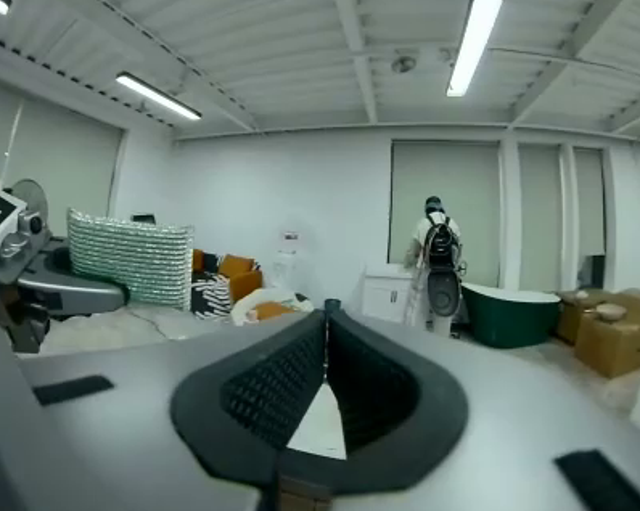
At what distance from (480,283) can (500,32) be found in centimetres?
287.0

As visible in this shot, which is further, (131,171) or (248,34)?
(131,171)

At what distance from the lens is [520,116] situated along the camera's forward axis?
6.764 ft

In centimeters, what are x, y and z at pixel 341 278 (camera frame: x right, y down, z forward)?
(28.8, 31.7, 332.1)

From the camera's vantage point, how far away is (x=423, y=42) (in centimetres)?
141.7

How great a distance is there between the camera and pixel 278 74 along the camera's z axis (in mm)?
2160

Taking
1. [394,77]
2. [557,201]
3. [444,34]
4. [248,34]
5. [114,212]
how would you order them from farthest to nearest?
[114,212]
[557,201]
[394,77]
[248,34]
[444,34]

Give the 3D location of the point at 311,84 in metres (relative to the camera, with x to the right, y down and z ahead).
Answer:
(-0.122, -1.929, 2.327)

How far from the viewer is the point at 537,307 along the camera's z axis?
2174 mm

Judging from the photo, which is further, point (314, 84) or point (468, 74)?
point (314, 84)

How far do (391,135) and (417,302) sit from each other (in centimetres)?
219.3

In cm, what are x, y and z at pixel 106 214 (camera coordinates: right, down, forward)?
(-346.8, -47.5, 325.7)

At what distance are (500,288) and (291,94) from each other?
12.141 feet

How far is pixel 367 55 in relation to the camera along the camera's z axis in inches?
62.55

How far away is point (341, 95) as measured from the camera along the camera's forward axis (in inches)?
100.17

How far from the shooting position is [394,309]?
2.697 m

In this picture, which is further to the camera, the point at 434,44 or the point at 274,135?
the point at 274,135

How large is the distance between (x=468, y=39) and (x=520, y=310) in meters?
2.635

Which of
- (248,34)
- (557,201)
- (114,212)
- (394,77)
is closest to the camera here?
(248,34)

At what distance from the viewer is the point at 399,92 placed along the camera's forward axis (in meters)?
2.302

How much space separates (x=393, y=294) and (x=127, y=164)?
442.6 cm

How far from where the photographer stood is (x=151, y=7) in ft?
3.520

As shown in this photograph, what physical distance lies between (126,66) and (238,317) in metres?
3.138
